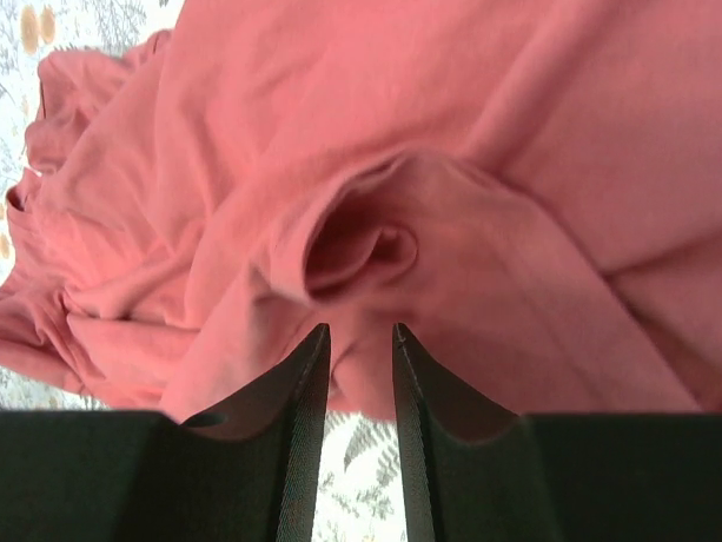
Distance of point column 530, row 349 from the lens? 15.0 cm
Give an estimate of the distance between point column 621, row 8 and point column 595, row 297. 8.3 cm
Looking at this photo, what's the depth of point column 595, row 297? 13.5 cm
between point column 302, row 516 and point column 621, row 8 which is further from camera Point column 621, row 8
